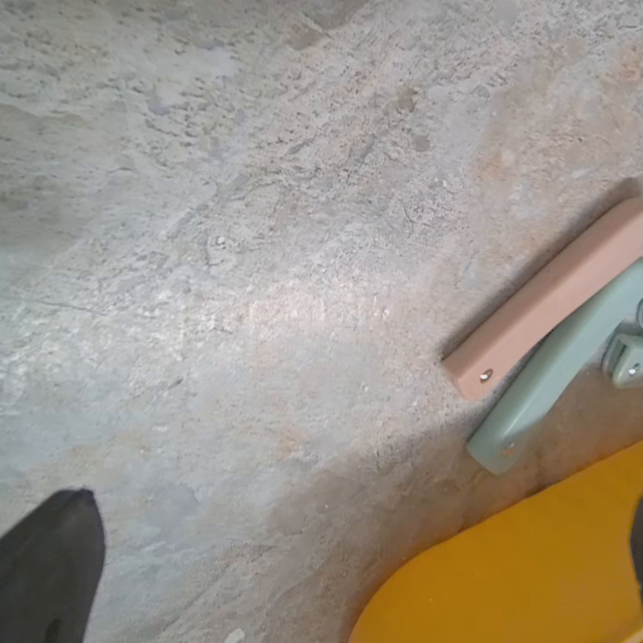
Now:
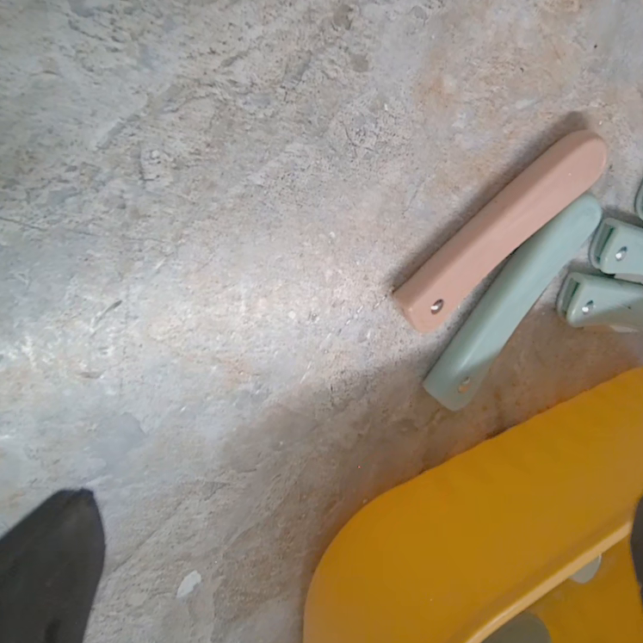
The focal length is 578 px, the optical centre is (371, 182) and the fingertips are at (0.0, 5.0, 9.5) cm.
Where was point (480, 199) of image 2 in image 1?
[532, 267]
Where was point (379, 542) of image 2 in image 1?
[417, 599]
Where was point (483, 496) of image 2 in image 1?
[520, 553]
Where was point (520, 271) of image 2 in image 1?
[569, 337]
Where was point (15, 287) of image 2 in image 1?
[83, 371]
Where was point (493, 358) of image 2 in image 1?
[538, 422]
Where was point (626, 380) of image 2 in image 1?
out of view
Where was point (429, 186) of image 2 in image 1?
[482, 257]
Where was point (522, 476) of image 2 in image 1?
[559, 534]
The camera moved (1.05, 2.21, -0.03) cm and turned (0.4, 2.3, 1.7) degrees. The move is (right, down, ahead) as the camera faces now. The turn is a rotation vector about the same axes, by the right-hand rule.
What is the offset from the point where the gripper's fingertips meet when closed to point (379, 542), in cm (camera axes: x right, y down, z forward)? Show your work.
Match in image 1: (417, 599)
Lens distortion: small
Corrected for the turn = (417, 599) rotated by (-0.4, -2.3, -1.7) degrees = (406, 603)
Parallax in y = 603 - 542 = 61 px
Pixels from centre = 603 - 182 = 421 px
Depth = (focal length * move down - pixels from centre * move ahead) / parallax = (578 * 2.21 - 421 * (-0.03)) / 61 = (1277.38 - (-12.63)) / 61 = 1290.01 / 61 = 21.1 cm
Right of the camera ~ 0.3 cm
Down from the camera ~ 12.3 cm
From the fingertips = (right, down, depth) - fingertips = (0.3, 12.3, 21.1) - (0.0, 5.0, 9.5) = (0.3, 7.3, 11.6) cm
Between the fingers? no
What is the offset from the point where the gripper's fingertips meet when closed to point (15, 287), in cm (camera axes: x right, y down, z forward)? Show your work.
Match in image 1: (83, 371)
Lens distortion: small
Corrected for the turn = (83, 371) rotated by (-0.4, -2.3, -1.7) degrees = (59, 389)
Parallax in y = 389 - 287 = 102 px
Pixels from centre = 389 - 182 = 207 px
Depth = (focal length * move down - pixels from centre * move ahead) / parallax = (578 * 2.21 - 207 * (-0.03)) / 102 = (1277.38 - (-6.21)) / 102 = 1283.59 / 102 = 12.6 cm
Right of the camera ~ -7.7 cm
Down from the camera ~ 2.1 cm
From the fingertips = (right, down, depth) - fingertips = (-7.7, 2.1, 12.6) - (0.0, 5.0, 9.5) = (-7.7, -2.9, 3.1) cm
Between the fingers? no
